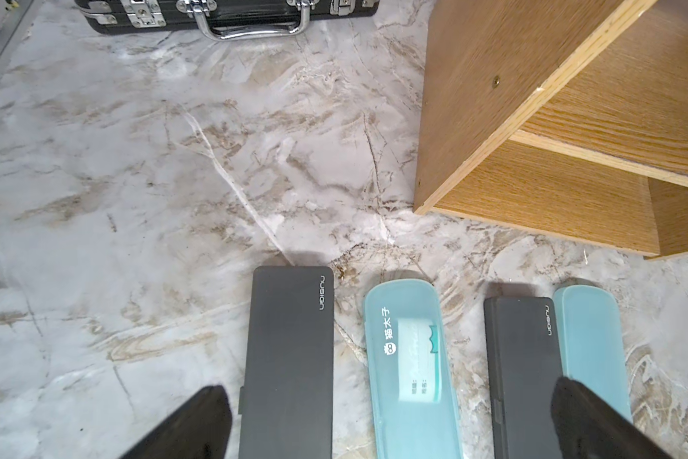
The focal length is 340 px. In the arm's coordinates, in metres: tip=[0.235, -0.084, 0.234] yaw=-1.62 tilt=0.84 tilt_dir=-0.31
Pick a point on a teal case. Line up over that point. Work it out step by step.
Teal case: pixel (412, 390)
Spot straight below the gripper: (324, 359)
Gap right in the image ≈ 0.077 m
Gap up in the image ≈ -0.026 m
Image right, in the arm's axes = (cos(yaw), sin(yaw)) = (cos(-1.62), sin(-1.62)) = (-0.049, -0.999)
Image up, in the arm's axes = (-sin(yaw), cos(yaw)) = (0.999, -0.049)
Move = gap right × image right + gap up × image up = 0.077 × (-0.049, -0.999) + (-0.026) × (0.999, -0.049) = (-0.030, -0.076) m
Target = tip + move = (0.235, -0.084) + (-0.030, -0.076) = (0.205, -0.160) m
Length of the move = √((-0.030)² + (-0.076)²) = 0.082 m
Lined up before the move (within 0.02 m)? 0.082 ≥ 0.02, so no
